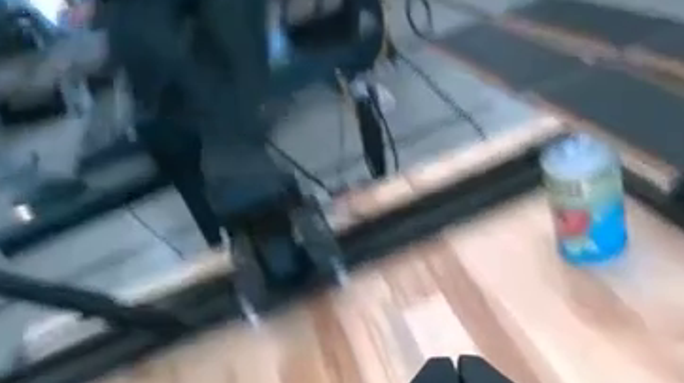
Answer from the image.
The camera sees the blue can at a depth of 21.2 in.
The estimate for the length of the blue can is 4.8 in.
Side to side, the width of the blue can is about 2.4 in.
